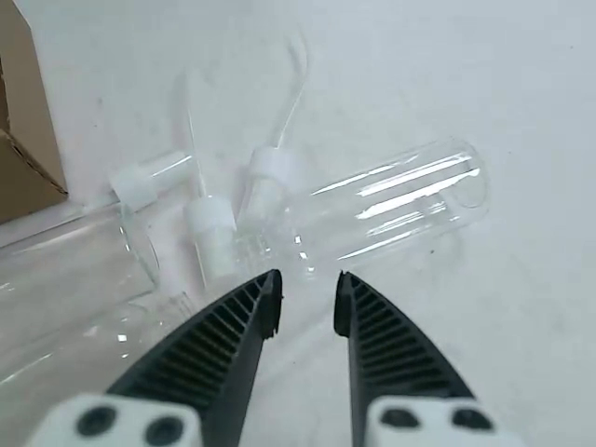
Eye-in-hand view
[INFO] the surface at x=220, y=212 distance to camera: 199 millimetres.
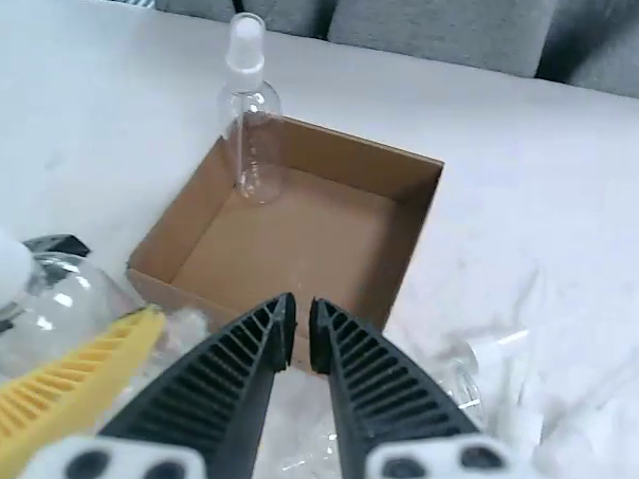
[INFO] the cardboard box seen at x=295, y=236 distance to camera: 351 millimetres.
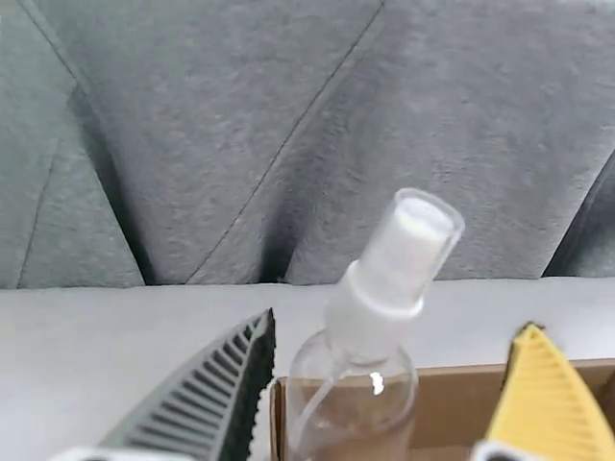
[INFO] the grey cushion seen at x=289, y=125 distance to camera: 237 millimetres.
